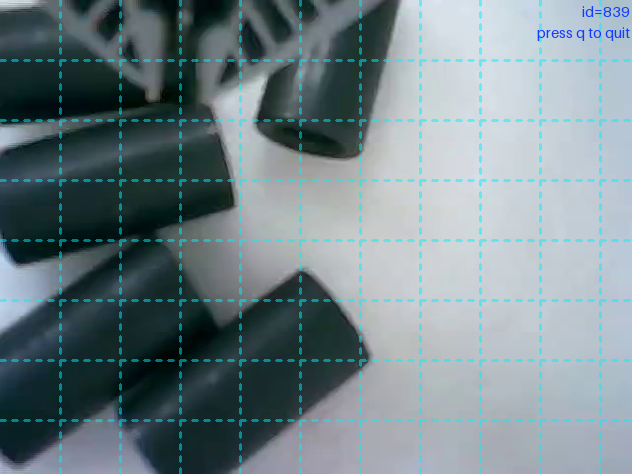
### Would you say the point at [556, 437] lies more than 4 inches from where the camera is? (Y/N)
Y

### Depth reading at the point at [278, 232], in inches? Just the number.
7.1

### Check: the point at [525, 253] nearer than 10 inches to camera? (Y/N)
Y

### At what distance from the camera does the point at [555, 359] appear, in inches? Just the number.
7.6

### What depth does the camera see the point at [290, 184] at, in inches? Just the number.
7.1

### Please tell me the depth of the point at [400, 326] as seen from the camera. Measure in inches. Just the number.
7.4

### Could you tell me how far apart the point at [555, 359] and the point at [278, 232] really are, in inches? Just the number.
5.1

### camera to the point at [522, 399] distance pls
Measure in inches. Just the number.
7.6

